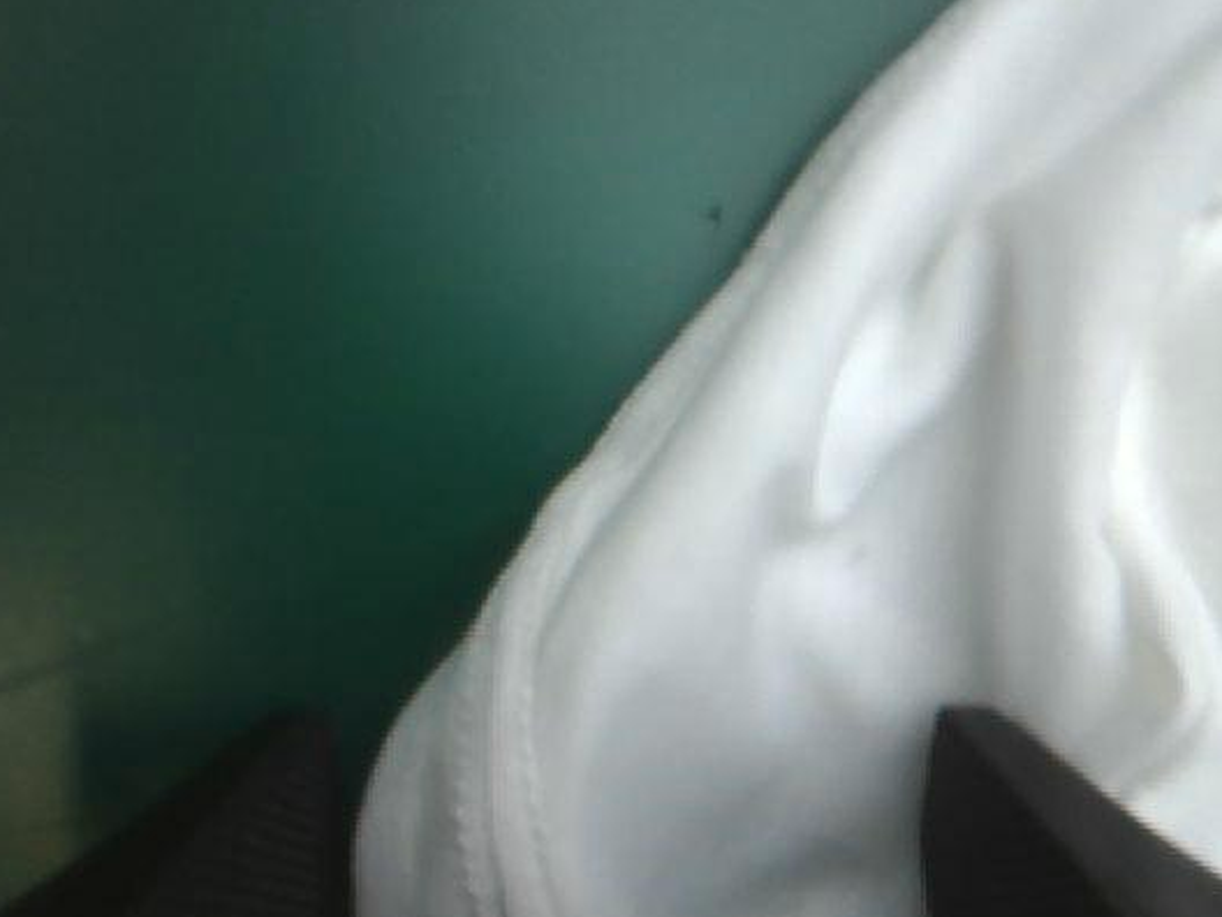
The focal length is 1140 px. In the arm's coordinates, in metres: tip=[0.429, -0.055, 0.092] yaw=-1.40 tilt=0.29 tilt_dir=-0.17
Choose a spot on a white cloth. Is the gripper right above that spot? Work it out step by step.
White cloth: at (1012, 434)
Spot straight below the gripper: (644, 787)
Offset right in the image ~ 0.041 m
Offset up in the image ~ 0.036 m
Image right, in the arm's axes = (cos(yaw), sin(yaw)) = (cos(-1.40), sin(-1.40)) = (0.170, -0.985)
Image up, in the arm's axes = (-sin(yaw), cos(yaw)) = (0.985, 0.170)
Move = offset right * image right + offset up * image up = 0.041 * (0.170, -0.985) + 0.036 * (0.985, 0.170) = (0.042, -0.034) m
Target = tip + move = (0.429, -0.055) + (0.042, -0.034) = (0.471, -0.089) m
Length of the move = sqrt(0.042**2 + (-0.034)**2) = 0.054 m
Lined up (within 0.02 m)? 0.054 >= 0.02, so no
